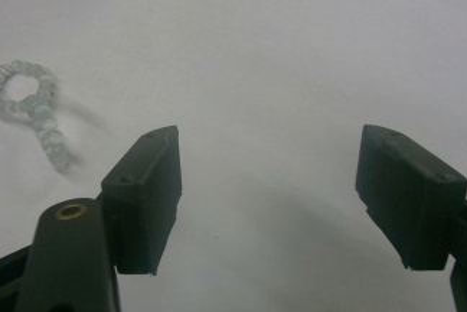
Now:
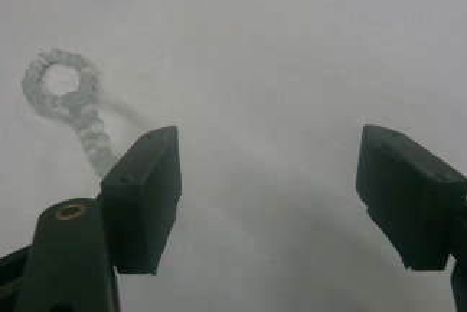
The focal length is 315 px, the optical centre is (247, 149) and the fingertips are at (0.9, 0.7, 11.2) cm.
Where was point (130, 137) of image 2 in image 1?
[86, 135]
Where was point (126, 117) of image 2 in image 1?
[83, 118]
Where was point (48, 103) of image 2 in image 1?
[8, 108]
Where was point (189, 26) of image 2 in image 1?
[142, 34]
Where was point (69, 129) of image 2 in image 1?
[30, 131]
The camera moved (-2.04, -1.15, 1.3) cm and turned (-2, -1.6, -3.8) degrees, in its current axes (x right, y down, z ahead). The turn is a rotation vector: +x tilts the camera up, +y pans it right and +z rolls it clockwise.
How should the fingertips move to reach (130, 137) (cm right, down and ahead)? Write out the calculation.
In image 1: (86, 135)
Lens distortion: small
Without the rotation = (86, 135) rotated by (2, 1.6, 3.8) degrees = (98, 114)
Shift in x = 98 − 130 = -32 px
Pixels from centre = 98 − 247 = -149 px
Depth = (focal length × move right − pixels from centre × move ahead) ÷ shift = (315 × (-2.04) − (-149) × 1.3) ÷ (-32) = (-642.6 − (-193.7)) ÷ (-32) = -448.9 ÷ (-32) = 14.0 cm
Right of the camera = (x − centre x) × depth ÷ focal length = (130 − 247) × 14.0 ÷ 315 = -5.2 cm
Down from the camera = (y − centre y) × depth ÷ focal length = (137 − 149) × 14.0 ÷ 315 = -0.5 cm
From the fingertips = (right, down, depth) − fingertips = (-5.2, -0.5, 14.0) − (0.9, 0.7, 11.2) = (-6.1, -1.2, 2.8) cm
Between the fingers? no
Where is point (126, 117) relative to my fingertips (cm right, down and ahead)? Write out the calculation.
In image 1: (83, 118)
Lens distortion: small
Without the rotation = (83, 118) rotated by (2, 1.6, 3.8) degrees = (96, 97)
Shift in x = 96 − 126 = -30 px
Pixels from centre = 96 − 247 = -151 px
Depth = (focal length × move right − pixels from centre × move ahead) ÷ shift = (315 × (-2.04) − (-151) × 1.3) ÷ (-30) = (-642.6 − (-196.3)) ÷ (-30) = -446.3 ÷ (-30) = 14.9 cm
Right of the camera = (x − centre x) × depth ÷ focal length = (126 − 247) × 14.9 ÷ 315 = -5.7 cm
Down from the camera = (y − centre y) × depth ÷ focal length = (117 − 149) × 14.9 ÷ 315 = -1.5 cm
From the fingertips = (right, down, depth) − fingertips = (-5.7, -1.5, 14.9) − (0.9, 0.7, 11.2) = (-6.6, -2.2, 3.7) cm
Between the fingers? no
